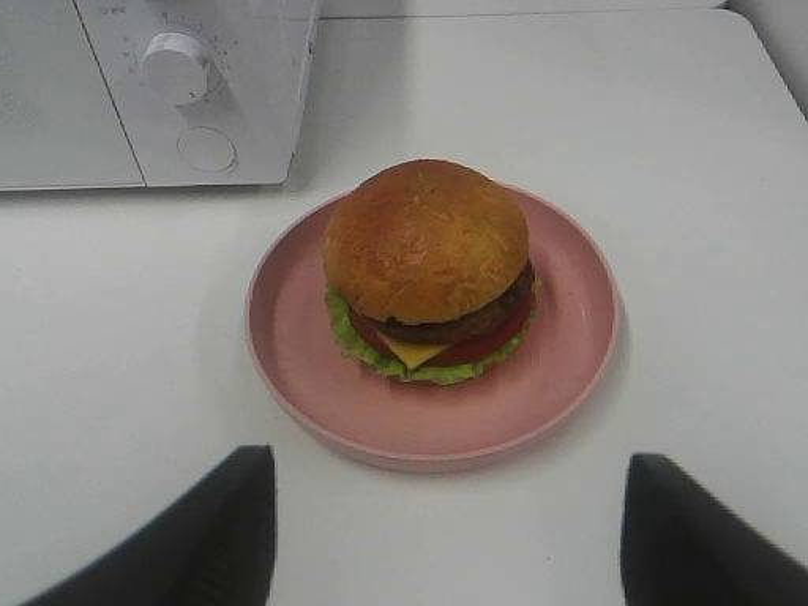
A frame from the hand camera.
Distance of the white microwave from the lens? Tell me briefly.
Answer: About 45.0 cm.
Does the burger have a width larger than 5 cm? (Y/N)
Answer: Y
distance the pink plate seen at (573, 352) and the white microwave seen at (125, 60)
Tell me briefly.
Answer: Estimated: 30.1 cm.
